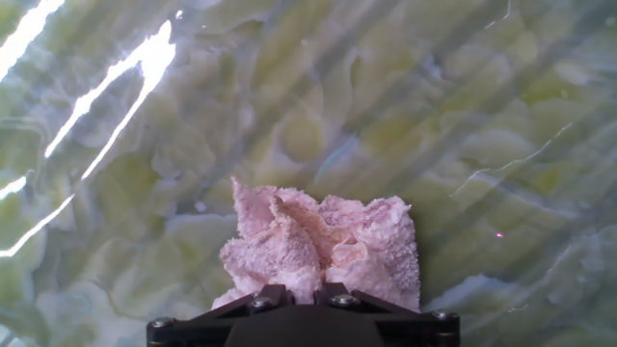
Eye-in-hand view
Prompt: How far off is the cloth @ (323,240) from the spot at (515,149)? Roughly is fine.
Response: 116 mm

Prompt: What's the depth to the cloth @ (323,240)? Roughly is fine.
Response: 215 mm

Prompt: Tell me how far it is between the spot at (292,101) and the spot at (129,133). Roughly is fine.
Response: 107 mm

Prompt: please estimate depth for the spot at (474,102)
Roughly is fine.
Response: 237 mm

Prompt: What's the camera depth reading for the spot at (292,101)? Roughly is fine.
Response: 254 mm

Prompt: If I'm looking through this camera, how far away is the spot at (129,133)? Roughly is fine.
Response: 275 mm

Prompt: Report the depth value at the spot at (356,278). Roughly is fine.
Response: 188 mm

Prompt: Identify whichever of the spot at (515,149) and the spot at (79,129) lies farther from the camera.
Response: the spot at (79,129)

